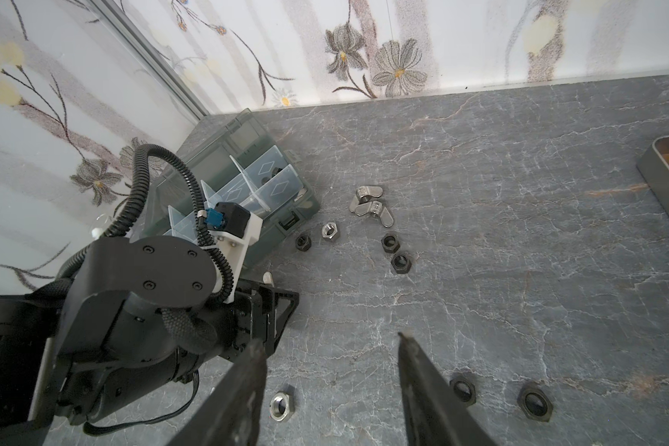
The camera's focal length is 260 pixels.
Estimate how far from the lens the silver nut near <282, 404> is. [centimeters]

roughly 29.1 centimeters

Tell me whether the silver nut near <282, 404> sits left of the fingers.

yes

camera image wise should i go up or down to be aiming at the silver nut near <282, 404>

down

